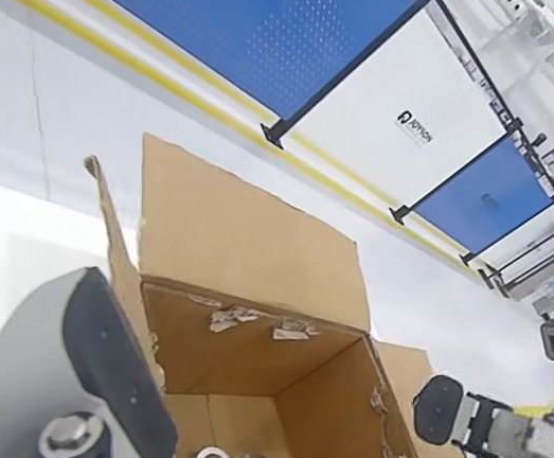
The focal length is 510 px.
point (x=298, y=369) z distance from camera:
0.59 meters
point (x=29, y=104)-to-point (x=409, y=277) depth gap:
1.80 meters
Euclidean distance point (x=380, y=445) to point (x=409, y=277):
3.06 meters
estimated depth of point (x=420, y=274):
3.64 meters
